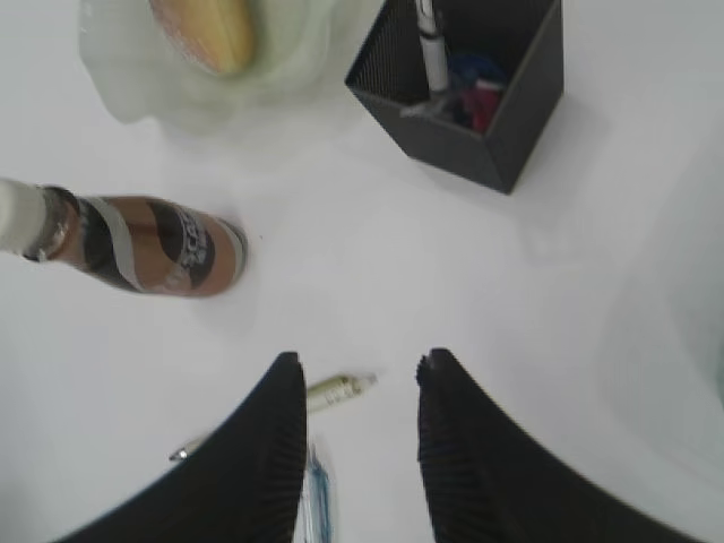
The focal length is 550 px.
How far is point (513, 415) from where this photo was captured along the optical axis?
12.12 inches

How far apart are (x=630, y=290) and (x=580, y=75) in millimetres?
126

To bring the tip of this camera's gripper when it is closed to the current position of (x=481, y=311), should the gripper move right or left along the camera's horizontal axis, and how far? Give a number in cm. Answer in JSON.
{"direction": "right", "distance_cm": 6.9}

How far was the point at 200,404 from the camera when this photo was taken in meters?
0.375

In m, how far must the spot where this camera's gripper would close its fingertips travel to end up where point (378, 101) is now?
0.163

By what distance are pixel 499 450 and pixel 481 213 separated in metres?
0.261

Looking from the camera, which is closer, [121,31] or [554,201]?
[554,201]

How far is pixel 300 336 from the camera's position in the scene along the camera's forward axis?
35.7cm

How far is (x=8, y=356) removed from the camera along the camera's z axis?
17.54 inches

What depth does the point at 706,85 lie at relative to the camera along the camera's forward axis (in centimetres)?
29.8

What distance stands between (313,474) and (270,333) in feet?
0.299

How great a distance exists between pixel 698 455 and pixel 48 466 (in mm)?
427

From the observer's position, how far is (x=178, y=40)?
37.3cm

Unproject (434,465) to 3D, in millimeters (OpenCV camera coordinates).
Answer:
(13, 39, 101)

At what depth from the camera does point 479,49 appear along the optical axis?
318 millimetres

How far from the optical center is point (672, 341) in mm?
286

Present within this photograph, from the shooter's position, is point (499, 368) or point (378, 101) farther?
point (499, 368)

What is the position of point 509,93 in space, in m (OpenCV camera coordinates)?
(0.060, -0.064, 0.229)

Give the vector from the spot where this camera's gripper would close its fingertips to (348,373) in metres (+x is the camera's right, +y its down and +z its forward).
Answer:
(-0.008, 0.051, 0.221)

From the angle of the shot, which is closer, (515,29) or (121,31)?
(515,29)

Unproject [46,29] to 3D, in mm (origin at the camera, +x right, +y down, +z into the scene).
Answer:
(-281, -195, 496)

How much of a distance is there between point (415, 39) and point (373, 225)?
114 mm

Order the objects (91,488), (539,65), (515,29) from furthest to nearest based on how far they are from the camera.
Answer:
(91,488) → (515,29) → (539,65)

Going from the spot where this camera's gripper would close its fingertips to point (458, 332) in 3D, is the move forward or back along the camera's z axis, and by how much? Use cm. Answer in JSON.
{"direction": "forward", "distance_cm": 20.2}

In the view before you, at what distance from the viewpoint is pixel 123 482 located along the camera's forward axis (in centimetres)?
38.8

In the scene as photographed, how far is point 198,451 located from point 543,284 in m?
0.263

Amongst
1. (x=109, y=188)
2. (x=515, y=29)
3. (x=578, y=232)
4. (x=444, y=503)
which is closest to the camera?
(x=444, y=503)
